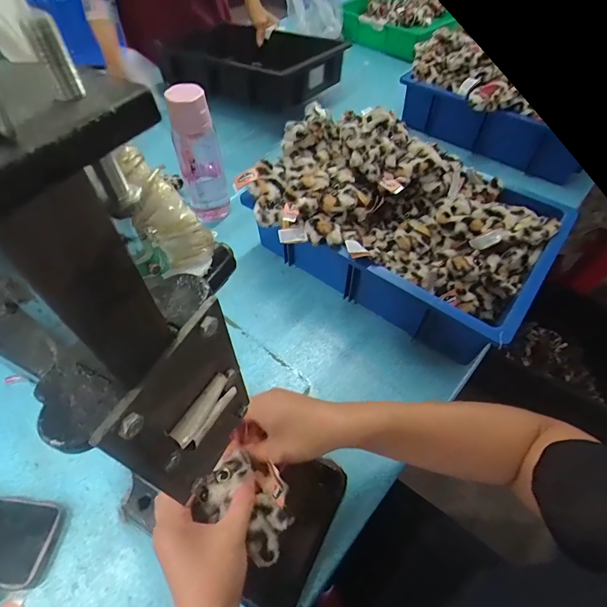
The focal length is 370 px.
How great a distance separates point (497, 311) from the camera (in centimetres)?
54.9

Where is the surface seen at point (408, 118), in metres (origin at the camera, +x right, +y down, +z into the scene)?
(0.290, -0.508, 1.019)

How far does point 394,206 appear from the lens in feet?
2.075

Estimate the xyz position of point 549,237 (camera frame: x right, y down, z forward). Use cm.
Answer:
(37.3, -10.1, 56.2)

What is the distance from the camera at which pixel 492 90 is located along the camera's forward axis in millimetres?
880

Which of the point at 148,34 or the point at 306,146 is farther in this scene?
the point at 148,34

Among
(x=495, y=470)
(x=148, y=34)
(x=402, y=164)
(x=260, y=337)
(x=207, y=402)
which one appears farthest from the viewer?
(x=148, y=34)

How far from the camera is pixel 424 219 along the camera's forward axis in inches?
24.89

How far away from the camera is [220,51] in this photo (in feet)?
4.080

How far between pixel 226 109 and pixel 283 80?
0.177 metres

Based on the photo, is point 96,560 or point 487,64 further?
point 487,64

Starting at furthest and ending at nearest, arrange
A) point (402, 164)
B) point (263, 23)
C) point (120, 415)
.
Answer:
1. point (263, 23)
2. point (402, 164)
3. point (120, 415)

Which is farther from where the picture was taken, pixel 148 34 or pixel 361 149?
pixel 148 34

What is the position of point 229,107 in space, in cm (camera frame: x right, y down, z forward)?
(-19.4, -51.5, 97.3)

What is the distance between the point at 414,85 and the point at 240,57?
1.984 ft

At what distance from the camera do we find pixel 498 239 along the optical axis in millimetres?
563

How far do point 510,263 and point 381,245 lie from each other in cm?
19.2

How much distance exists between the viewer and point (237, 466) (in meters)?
0.355

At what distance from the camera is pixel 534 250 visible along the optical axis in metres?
0.550

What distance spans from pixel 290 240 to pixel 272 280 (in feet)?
0.463

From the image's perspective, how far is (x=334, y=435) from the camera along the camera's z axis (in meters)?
0.356

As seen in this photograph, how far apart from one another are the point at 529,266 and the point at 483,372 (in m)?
0.610

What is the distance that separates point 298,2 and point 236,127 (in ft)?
2.253
